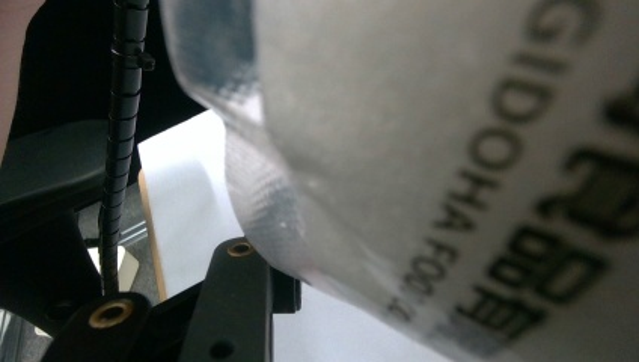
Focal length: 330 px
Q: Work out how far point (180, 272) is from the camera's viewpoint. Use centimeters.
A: 25.4 cm
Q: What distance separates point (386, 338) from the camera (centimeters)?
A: 18.9 cm
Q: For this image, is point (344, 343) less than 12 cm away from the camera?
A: nope
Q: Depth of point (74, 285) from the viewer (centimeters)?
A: 29.3 cm
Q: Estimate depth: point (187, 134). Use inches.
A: 14.4 in
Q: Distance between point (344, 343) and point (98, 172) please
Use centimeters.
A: 19.1 cm
